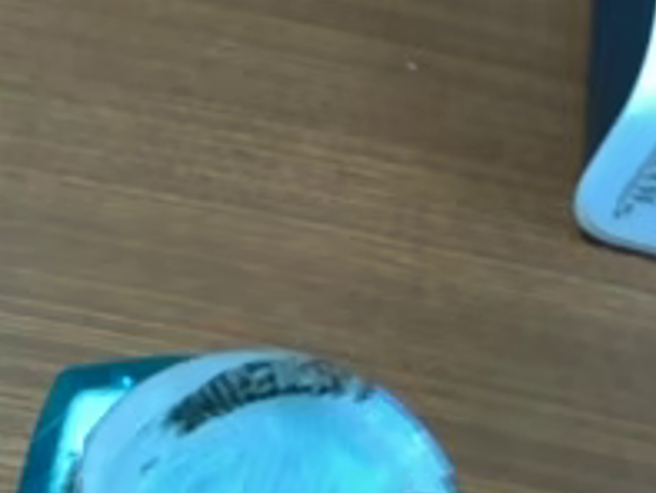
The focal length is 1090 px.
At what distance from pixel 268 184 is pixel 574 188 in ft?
0.298

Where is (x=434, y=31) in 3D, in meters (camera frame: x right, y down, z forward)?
(0.031, -0.066, 0.356)

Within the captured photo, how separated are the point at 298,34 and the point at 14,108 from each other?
9.1 centimetres

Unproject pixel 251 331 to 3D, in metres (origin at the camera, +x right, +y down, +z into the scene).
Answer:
(-0.021, 0.022, 0.286)

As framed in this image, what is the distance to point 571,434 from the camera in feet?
0.958

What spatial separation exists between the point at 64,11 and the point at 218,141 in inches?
2.52

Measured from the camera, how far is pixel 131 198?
298mm

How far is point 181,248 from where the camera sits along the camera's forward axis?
0.294m

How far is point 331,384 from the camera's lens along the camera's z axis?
0.085 meters

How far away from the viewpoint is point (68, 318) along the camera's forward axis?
275mm

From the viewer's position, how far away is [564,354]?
305mm

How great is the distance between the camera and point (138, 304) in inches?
11.10

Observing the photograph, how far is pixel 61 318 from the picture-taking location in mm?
274

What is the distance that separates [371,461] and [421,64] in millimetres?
276

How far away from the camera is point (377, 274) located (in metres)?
0.304

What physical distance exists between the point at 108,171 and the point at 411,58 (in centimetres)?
10.4

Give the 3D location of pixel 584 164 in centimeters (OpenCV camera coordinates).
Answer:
(6.7, -2.1, 31.2)
